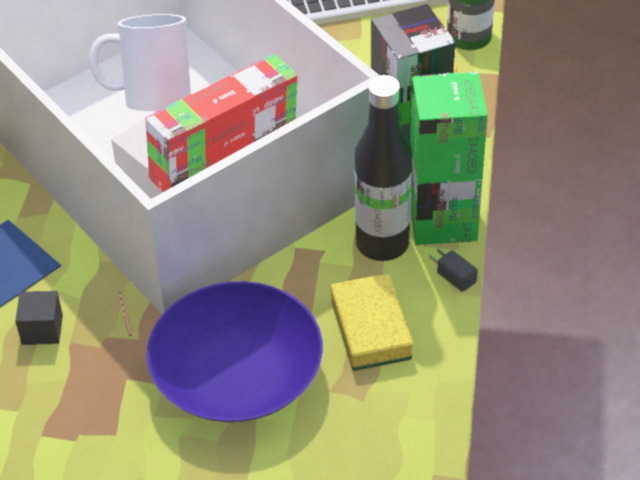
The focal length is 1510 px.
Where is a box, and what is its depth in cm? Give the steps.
Position in the image: (219, 121)
Edges: (148, 158), (297, 76)
Size in the image = sqrt((297 - 148)**2 + (158 - 76)**2) = 170 px
Actual size ~ 18.2 cm
Depth = focal length * actual size / size in the image = 1510 * 18.2 / 170 = 161.7 cm
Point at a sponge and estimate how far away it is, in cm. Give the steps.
Position in the image: (371, 322)
Edges: (340, 331), (402, 312)
Size in the image = sqrt((402 - 340)**2 + (331 - 312)**2) = 65 px
Actual size ~ 6.8 cm
Depth = focal length * actual size / size in the image = 1510 * 6.8 / 65 = 158.0 cm
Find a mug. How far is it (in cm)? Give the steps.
Position in the image: (148, 61)
Edges: (90, 67), (188, 60)
Size in the image = sqrt((188 - 90)**2 + (67 - 60)**2) = 98 px
Actual size ~ 11.2 cm
Depth = focal length * actual size / size in the image = 1510 * 11.2 / 98 = 172.6 cm
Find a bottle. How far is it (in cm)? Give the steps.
Position in the image: (383, 177)
Edges: (355, 168), (411, 168)
Size in the image = 411 - 355 = 56 px
Actual size ~ 5.8 cm
Depth = focal length * actual size / size in the image = 1510 * 5.8 / 56 = 156.4 cm
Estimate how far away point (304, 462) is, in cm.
148.4
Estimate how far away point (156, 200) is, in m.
1.492
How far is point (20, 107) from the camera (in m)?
1.666
